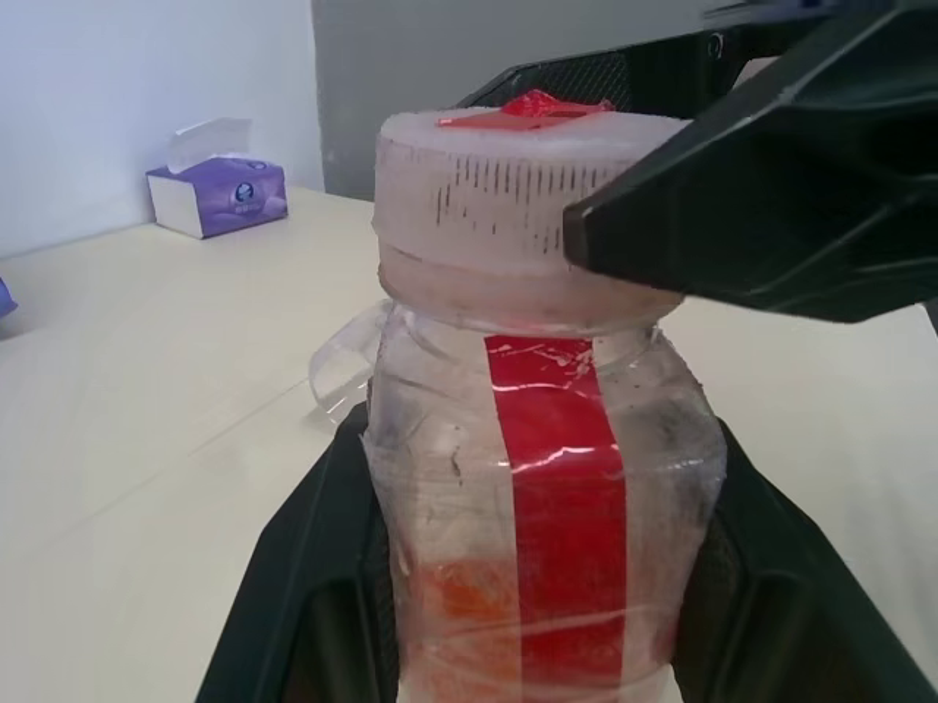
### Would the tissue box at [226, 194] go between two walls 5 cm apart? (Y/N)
N

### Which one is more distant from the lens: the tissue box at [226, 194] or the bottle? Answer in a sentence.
As for the tissue box at [226, 194] and the bottle, the farther away is the tissue box.

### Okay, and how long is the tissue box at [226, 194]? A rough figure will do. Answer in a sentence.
The span of the tissue box at [226, 194] along its longest direction is 14 cm.

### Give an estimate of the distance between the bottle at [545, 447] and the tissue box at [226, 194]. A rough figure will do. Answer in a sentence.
The estimated distance from the tissue box at [226, 194] to the bottle at [545, 447] is 65 cm.

